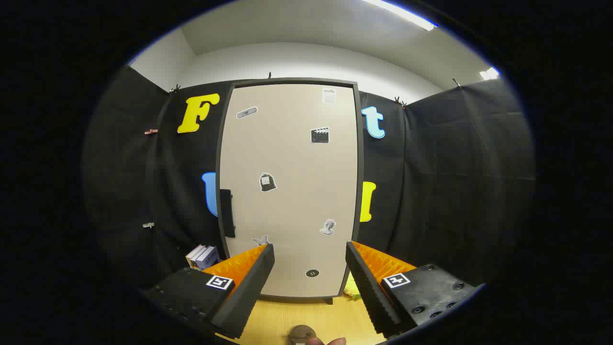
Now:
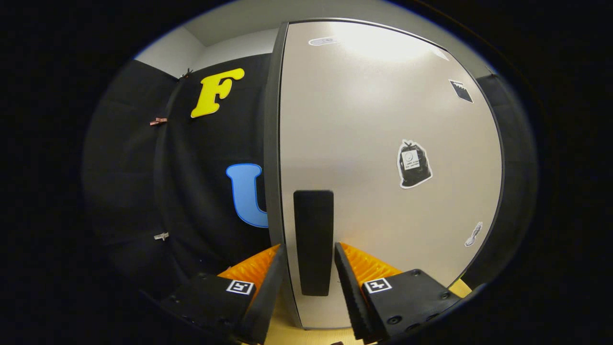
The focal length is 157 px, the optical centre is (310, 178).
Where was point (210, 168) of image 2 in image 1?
[190, 174]
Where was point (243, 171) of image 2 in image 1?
[213, 178]
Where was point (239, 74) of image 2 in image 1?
[215, 99]
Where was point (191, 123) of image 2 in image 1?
[177, 137]
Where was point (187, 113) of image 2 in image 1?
[174, 128]
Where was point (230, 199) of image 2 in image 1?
[203, 199]
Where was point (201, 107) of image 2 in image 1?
[185, 124]
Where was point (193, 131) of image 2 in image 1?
[178, 143]
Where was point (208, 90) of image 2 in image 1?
[191, 111]
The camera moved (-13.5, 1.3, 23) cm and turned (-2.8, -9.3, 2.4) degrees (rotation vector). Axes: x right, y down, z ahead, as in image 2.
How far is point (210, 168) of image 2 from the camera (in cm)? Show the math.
Match in image 1: (190, 174)
Lens distortion: too large to triangulate
Estimated depth: about 55.9 cm
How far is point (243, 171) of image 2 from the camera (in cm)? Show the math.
Match in image 1: (213, 178)
Lens distortion: too large to triangulate
Estimated depth: about 56.1 cm
